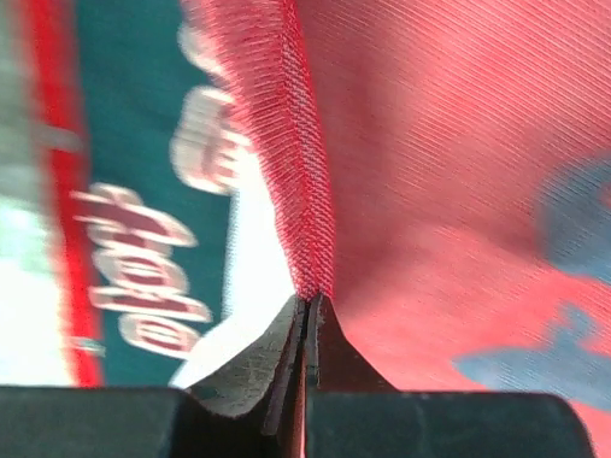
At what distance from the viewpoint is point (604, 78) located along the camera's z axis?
0.14m

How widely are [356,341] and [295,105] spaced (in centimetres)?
11.2

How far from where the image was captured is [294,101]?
6.22 inches

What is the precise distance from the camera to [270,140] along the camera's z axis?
0.16 metres

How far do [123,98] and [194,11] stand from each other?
0.161 feet

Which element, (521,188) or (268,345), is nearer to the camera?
(268,345)

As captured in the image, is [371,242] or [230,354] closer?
[371,242]

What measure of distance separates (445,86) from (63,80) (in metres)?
0.15

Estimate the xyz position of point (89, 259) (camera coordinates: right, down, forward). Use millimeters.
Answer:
(-112, 16, 249)

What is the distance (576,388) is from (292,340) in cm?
15.7

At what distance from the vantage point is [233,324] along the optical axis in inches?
9.49

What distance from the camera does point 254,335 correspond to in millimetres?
239

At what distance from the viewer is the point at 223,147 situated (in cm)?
19.2

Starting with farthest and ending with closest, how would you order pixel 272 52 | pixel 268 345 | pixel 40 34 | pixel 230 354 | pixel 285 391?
pixel 230 354
pixel 40 34
pixel 272 52
pixel 268 345
pixel 285 391

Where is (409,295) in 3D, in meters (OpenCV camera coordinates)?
(0.044, 0.028, 0.199)

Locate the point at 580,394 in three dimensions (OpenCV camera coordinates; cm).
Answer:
(11.9, 7.2, 19.6)

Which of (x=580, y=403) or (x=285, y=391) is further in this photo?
(x=580, y=403)

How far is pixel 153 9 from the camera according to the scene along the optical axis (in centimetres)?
17.5

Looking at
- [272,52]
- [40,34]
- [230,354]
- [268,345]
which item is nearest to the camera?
[268,345]

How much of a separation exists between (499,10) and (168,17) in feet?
0.37

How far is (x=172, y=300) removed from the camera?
245 mm

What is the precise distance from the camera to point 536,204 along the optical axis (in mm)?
164

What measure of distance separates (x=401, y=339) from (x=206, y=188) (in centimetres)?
10.8
